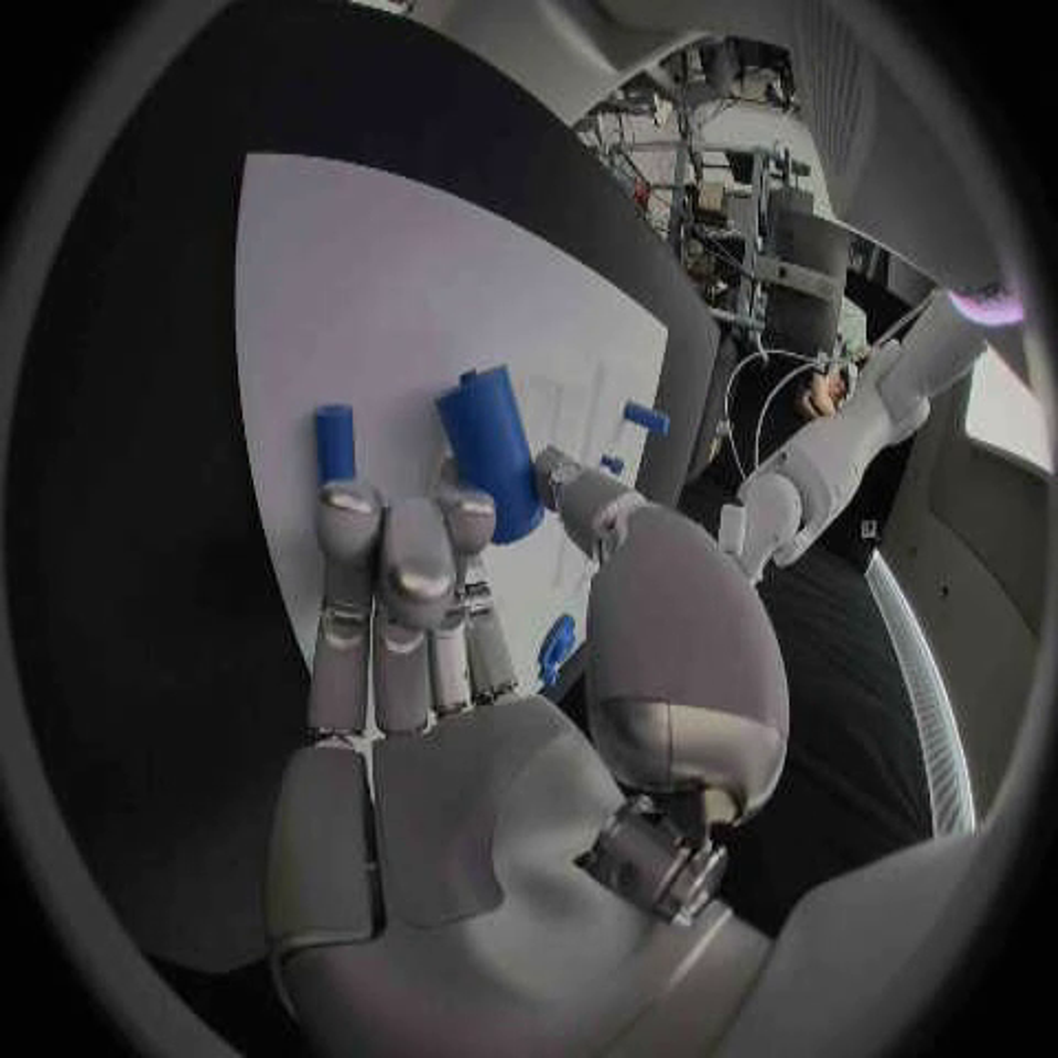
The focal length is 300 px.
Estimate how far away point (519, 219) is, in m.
0.12
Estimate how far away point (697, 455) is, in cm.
130.0
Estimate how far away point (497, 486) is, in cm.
13.0
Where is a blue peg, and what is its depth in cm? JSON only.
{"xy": [492, 452], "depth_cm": 12.5}
